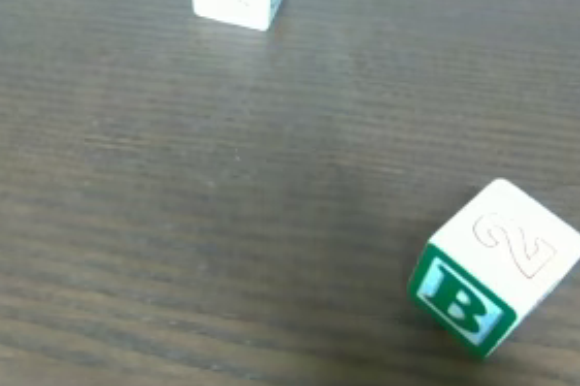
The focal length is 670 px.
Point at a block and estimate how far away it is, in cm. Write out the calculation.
Pixel: (498, 256)
Opposite edges: (438, 318), (544, 208)
Size in the image = √((544 - 438)² + (318 - 208)²) = 153 px
Real size ≈ 4.0 cm
Depth = focal length × real size / size in the image = 670 × 4.0 / 153 = 17.5 cm
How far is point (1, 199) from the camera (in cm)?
21.7
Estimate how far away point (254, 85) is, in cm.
23.7
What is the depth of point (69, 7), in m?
0.256
